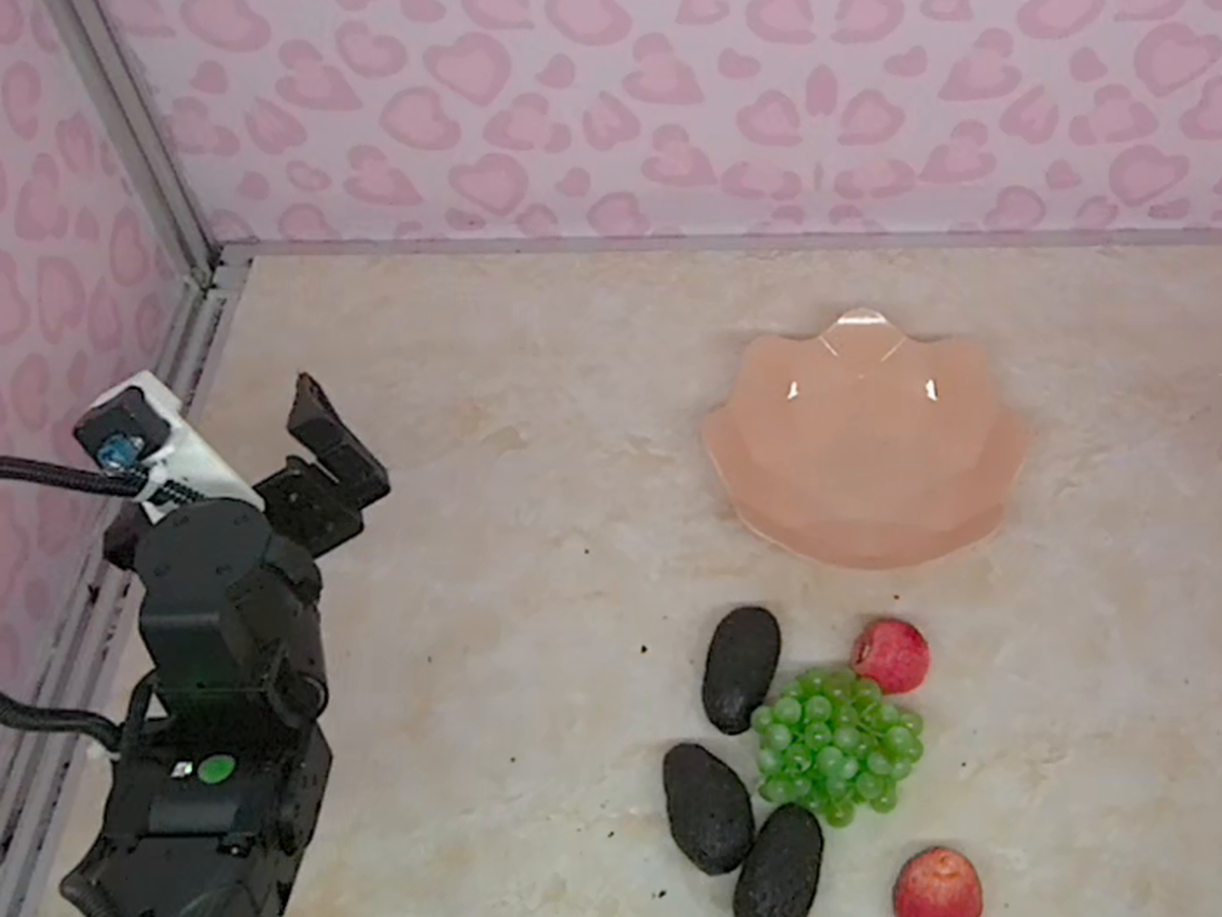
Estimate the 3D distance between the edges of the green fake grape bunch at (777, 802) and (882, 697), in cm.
9.8
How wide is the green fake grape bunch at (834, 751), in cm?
10.4
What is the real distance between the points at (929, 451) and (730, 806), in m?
0.342
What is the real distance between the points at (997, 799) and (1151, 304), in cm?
50.5
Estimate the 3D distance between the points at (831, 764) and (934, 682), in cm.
12.9
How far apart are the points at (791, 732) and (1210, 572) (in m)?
0.381
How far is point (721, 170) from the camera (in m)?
1.209
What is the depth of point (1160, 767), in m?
0.909
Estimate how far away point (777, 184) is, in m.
1.224
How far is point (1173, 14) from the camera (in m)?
1.085
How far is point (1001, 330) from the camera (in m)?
1.173
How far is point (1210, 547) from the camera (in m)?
1.026
